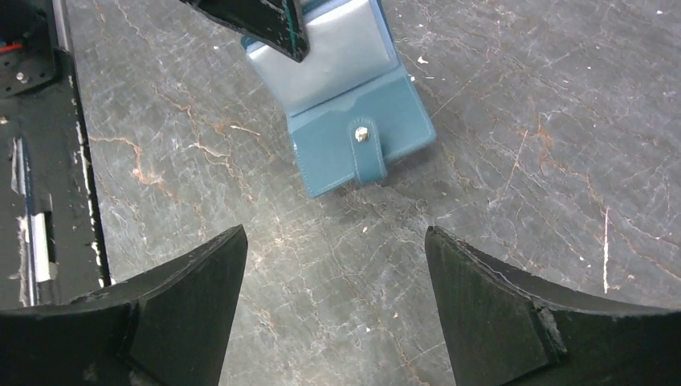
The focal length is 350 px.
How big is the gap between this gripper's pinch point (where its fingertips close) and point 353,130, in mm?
111

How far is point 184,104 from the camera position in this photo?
0.365 metres

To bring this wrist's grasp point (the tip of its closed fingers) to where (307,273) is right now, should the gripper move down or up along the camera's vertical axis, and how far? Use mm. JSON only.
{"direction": "down", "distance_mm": 49}

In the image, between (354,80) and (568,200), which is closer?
(354,80)

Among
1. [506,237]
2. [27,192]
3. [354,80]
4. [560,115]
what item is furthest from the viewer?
[27,192]

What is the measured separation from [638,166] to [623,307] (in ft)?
0.973

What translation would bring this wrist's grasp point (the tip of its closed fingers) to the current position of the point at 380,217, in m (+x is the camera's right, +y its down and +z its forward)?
(0.037, 0.003, 0.149)

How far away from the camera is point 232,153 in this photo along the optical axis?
0.337 meters

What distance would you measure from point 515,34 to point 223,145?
1.024ft

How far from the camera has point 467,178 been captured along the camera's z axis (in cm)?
30.1

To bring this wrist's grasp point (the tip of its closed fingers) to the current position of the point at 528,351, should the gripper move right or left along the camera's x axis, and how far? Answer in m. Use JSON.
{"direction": "right", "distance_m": 0.040}

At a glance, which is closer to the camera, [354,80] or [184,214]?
[354,80]

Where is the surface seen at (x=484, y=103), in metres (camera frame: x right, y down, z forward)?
(0.137, -0.085, 0.324)

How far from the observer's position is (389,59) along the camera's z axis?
25.1cm

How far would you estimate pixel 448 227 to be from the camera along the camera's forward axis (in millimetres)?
288

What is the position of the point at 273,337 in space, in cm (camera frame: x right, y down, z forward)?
(-5.2, 11.3, 27.4)

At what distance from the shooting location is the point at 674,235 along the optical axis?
266 mm

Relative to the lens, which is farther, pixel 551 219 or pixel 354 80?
pixel 551 219

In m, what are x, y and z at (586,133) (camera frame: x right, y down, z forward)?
(0.218, -0.053, 0.302)

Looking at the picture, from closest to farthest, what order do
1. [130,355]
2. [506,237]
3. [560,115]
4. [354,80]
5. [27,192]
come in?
[130,355]
[354,80]
[506,237]
[560,115]
[27,192]

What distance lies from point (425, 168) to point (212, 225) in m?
0.198

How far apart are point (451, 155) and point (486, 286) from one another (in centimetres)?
23.8

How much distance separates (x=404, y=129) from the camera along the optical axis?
24.2 cm

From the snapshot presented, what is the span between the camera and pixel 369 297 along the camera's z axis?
0.276 metres

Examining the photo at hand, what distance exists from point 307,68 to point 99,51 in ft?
1.043

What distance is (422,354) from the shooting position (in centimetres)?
25.8

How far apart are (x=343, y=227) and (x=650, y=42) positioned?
0.340 m
